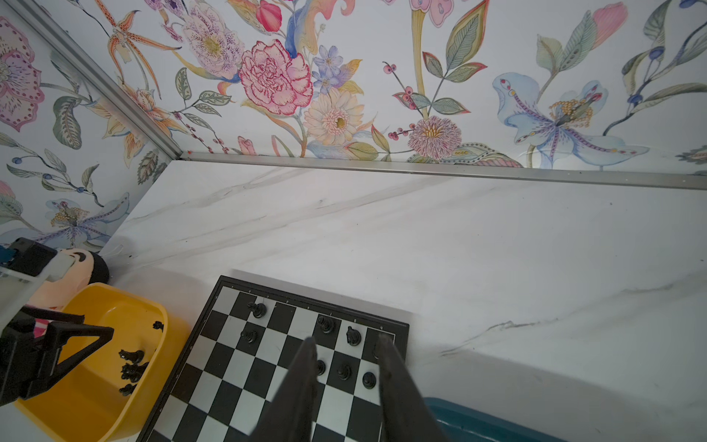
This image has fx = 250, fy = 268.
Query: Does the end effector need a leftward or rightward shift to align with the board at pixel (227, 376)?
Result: left
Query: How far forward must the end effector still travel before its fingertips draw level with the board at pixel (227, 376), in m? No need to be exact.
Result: approximately 0.14 metres
